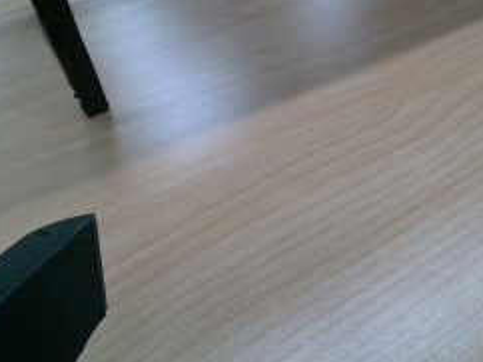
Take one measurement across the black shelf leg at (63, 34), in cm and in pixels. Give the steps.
Real span ≈ 1.9 cm
Edge pixels: (48, 42), (77, 28)
Span in pixels = √((77 − 48)² + (42 − 28)²) = 32 px
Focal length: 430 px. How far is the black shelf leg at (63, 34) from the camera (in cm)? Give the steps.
Depth = focal length × real span ÷ span in pixels = 430 × 1.9 ÷ 32 = 25.5 cm
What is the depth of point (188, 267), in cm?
20.0
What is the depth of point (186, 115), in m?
0.283
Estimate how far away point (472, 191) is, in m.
0.217
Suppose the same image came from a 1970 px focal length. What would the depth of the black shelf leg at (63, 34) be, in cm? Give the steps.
Depth = focal length × real span ÷ span in pixels = 1970 × 1.9 ÷ 32 = 117.0 cm
